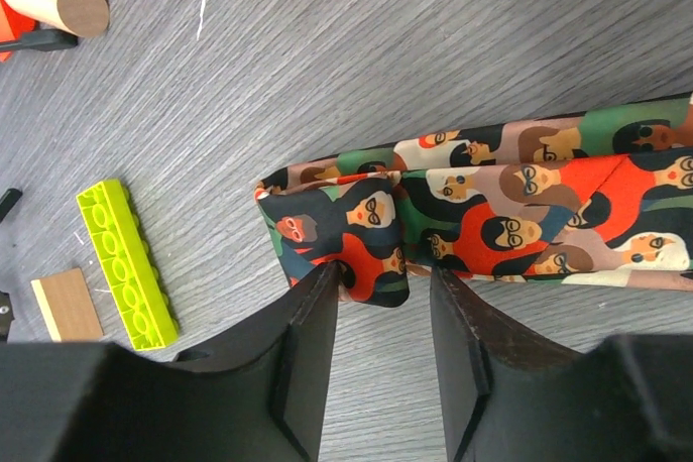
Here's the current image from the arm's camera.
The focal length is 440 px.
- Are both of these false from the camera's view: 'the pale wooden roller is right of the gripper' and 'the gripper is left of the pale wooden roller'?
- yes
- Were the small wooden block at <61, 290> moved across to the gripper's other side, would it appear right of the gripper in the image?
- yes
